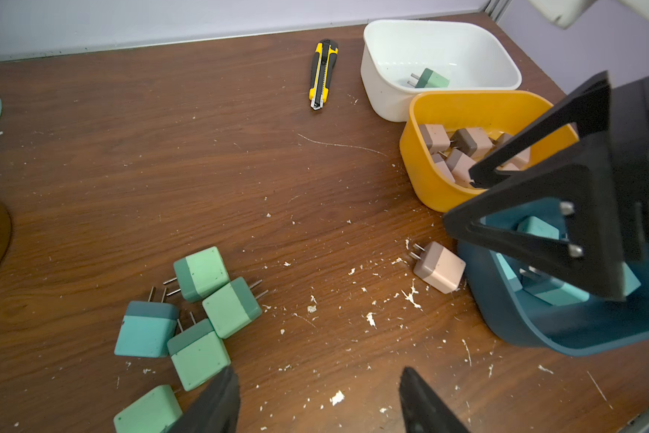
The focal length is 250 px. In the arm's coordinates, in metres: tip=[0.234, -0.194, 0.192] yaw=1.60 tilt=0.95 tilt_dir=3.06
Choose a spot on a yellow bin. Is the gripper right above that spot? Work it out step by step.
Yellow bin: pixel (421, 174)
Where the gripper would land: (289, 370)
Error right in the picture ~ 0.161 m
Error up in the picture ~ 0.211 m
Picture right, in the arm's axes = (cos(yaw), sin(yaw)) = (cos(1.60), sin(1.60)) = (-0.029, 1.000)
Picture up, in the arm's axes = (-sin(yaw), cos(yaw)) = (-1.000, -0.029)
Move = error right * picture right + error up * picture up = 0.161 * (-0.029, 1.000) + 0.211 * (-1.000, -0.029) = (-0.216, 0.155) m
Target = tip + move = (0.234, -0.194) + (-0.216, 0.155) = (0.018, -0.039) m
Length of the move = sqrt((-0.216)**2 + 0.155**2) = 0.266 m
Lined up (within 0.02 m)? 0.266 >= 0.02, so no
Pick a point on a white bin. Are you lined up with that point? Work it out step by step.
White bin: pixel (382, 88)
Where the gripper would land: (289, 370)
Error right in the picture ~ 0.120 m
Error up in the picture ~ 0.347 m
Picture right, in the arm's axes = (cos(yaw), sin(yaw)) = (cos(1.60), sin(1.60)) = (-0.029, 1.000)
Picture up, in the arm's axes = (-sin(yaw), cos(yaw)) = (-1.000, -0.029)
Move = error right * picture right + error up * picture up = 0.120 * (-0.029, 1.000) + 0.347 * (-1.000, -0.029) = (-0.350, 0.110) m
Target = tip + move = (0.234, -0.194) + (-0.350, 0.110) = (-0.116, -0.084) m
Length of the move = sqrt((-0.350)**2 + 0.110**2) = 0.367 m
Lined up (within 0.02 m)? 0.367 >= 0.02, so no
